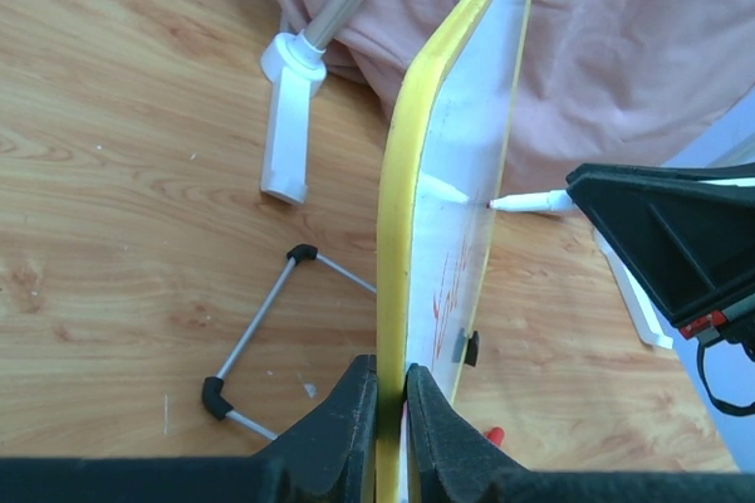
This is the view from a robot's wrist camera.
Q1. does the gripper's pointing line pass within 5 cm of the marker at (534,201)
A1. no

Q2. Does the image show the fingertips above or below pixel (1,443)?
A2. above

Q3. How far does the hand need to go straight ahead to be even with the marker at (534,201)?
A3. approximately 12.8 cm

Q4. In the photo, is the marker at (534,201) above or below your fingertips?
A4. above

